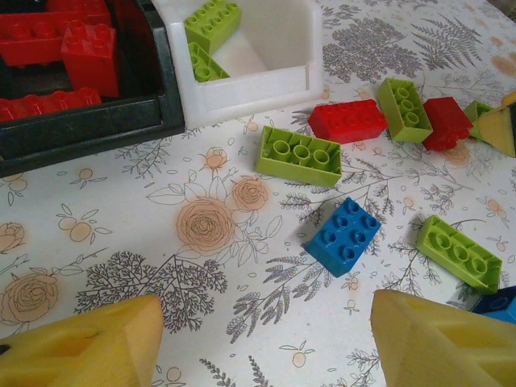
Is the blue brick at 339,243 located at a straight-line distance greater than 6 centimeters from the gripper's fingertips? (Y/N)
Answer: Y
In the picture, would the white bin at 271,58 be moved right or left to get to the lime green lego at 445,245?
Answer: right
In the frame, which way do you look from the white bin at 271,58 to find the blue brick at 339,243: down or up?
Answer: down
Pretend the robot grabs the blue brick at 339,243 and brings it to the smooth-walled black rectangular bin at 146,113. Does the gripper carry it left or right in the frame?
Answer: left
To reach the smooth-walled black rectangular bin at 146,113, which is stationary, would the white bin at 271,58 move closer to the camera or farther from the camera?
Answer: closer
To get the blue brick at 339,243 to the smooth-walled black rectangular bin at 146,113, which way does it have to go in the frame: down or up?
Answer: up
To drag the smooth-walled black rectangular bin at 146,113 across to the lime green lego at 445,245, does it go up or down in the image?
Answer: down
